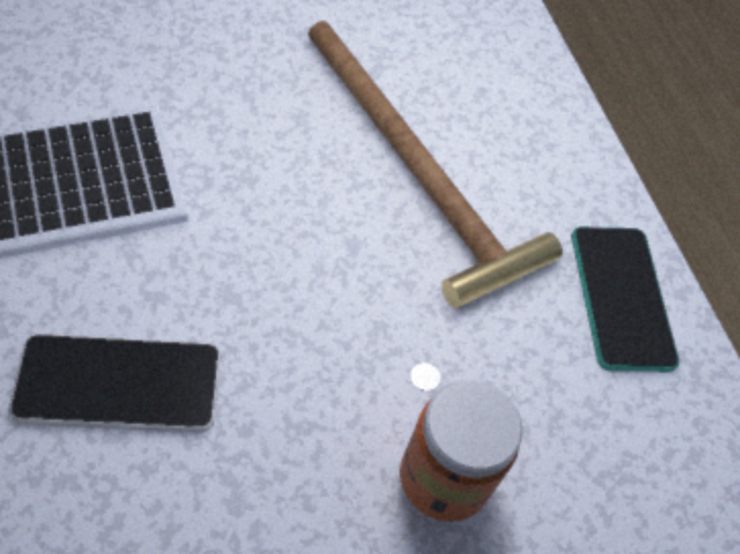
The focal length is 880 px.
(1) Measure how far the phone located at (624, 300) and the hammer located at (437, 186) are from each other. Use centimetres.
Solution: 19.0 cm
(2) Hey, which is nearer the camera, the jar located at (459, 451) or the phone located at (624, 300)?
Solution: the jar
(3) Depth reading at the point at (188, 347), in centimetres?
Solution: 69.2 cm
(4) Give an estimate of the distance between the jar located at (459, 451) and the point at (535, 432). Use centimetres.
Solution: 14.9 cm
(5) Find the distance between the hammer located at (437, 186) and the camera. Use centimetres.
Solution: 79.0 cm
(6) I'm trying to figure out if the point at (329, 459) or the point at (9, 51) is closer to the camera. Which?
Solution: the point at (329, 459)
